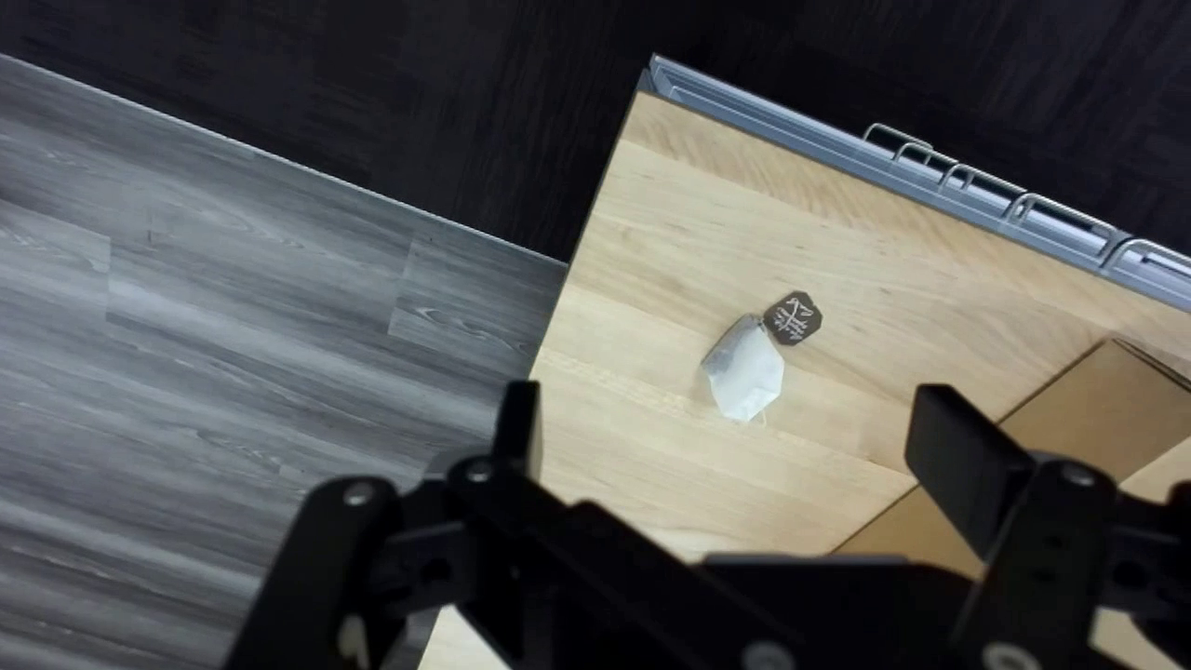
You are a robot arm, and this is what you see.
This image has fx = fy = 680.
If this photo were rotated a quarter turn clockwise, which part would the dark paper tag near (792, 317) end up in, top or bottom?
bottom
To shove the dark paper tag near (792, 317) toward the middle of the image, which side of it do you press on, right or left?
right
